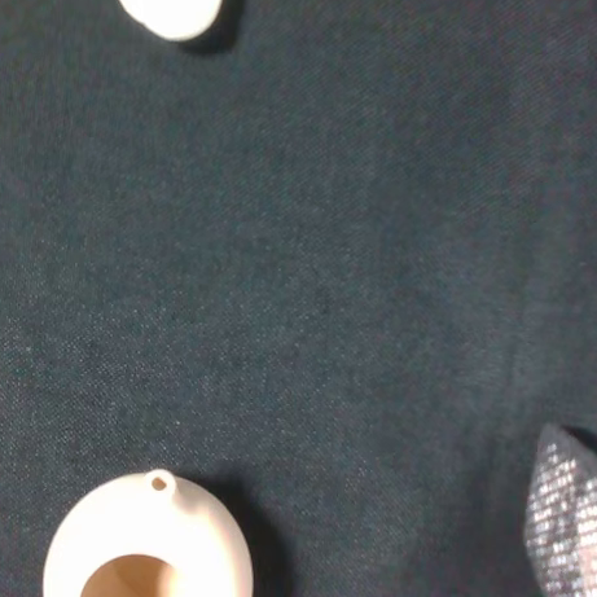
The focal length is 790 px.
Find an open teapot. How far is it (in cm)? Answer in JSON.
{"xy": [148, 551], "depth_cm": 30.7}
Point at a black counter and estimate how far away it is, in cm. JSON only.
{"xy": [374, 301], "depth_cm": 35.3}
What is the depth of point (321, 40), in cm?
34.7
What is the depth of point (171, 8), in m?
0.33
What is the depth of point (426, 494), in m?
0.36
